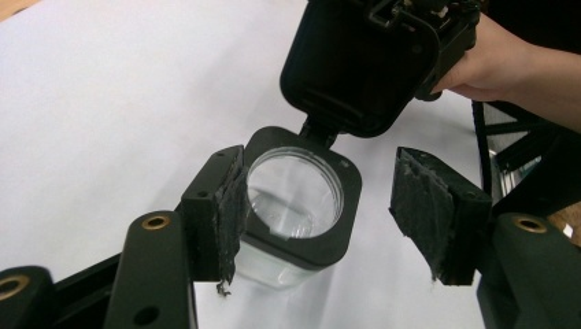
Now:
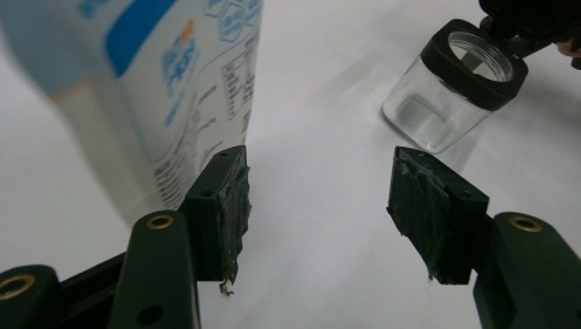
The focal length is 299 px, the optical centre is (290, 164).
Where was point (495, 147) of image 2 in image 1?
[364, 224]
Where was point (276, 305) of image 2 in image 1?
out of view
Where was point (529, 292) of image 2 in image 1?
on the gripper
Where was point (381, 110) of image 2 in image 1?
hidden
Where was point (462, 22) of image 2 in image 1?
[268, 130]
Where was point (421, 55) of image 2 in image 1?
hidden
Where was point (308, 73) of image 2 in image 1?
[99, 226]
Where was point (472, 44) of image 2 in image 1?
[288, 156]
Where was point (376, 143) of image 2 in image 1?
[211, 304]
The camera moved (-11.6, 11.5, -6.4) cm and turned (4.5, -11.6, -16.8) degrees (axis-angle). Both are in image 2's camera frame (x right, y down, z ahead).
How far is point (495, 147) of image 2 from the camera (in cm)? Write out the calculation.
Match in image 1: (364, 224)
Lens distortion: small
Without the rotation = (364, 224) rotated by (-4.5, 11.6, 16.8) degrees = (407, 284)
Parallax in y = 284 - 147 = 137 px
Pixels from centre = 284 - 164 = 120 px
Depth = (focal length * move down - pixels from centre * move ahead) / parallax = (299 * 11.5 - 120 * (-6.4)) / 137 = (3438.5 - (-768)) / 137 = 4206.5 / 137 = 30.7 cm
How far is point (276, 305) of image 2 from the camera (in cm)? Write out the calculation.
Match in image 1: out of view, so can't triangulate
Estimated depth: about 17.5 cm
